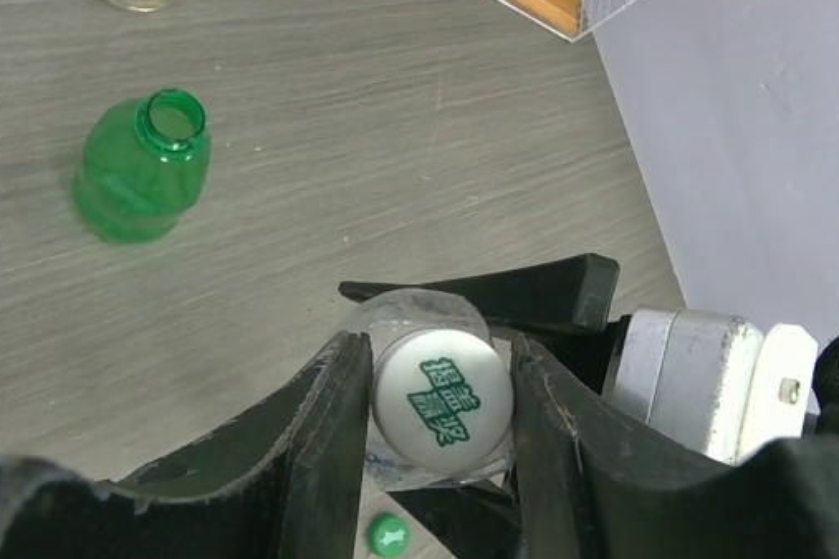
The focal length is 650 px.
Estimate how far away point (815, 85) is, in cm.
60.2
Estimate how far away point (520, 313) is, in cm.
20.3
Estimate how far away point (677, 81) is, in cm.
69.9
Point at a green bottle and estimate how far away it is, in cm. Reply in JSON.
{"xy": [141, 177], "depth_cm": 30.8}
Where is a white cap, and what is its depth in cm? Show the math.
Pixel: (442, 406)
Edges: (442, 329), (442, 473)
Span in the image = 473 − 329 = 144 px
Actual span ≈ 2.9 cm
Depth = focal length × actual span ÷ span in the image = 650 × 2.9 ÷ 144 = 13.1 cm
